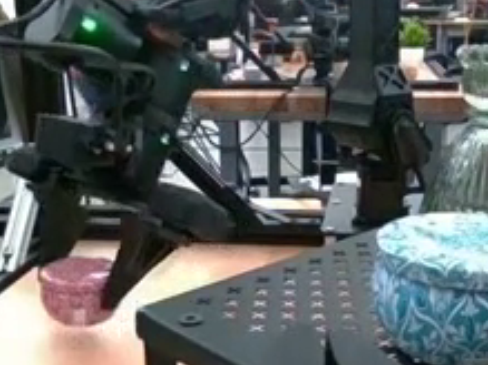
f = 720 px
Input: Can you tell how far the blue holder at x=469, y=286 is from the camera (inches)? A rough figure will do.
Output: 8in
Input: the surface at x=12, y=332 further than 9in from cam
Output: yes
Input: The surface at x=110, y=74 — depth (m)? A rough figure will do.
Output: 0.52m
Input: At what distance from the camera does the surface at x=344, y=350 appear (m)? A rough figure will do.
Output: 0.09m
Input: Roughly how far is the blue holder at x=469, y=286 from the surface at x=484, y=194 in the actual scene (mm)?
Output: 151mm
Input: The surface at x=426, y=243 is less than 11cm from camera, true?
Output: no
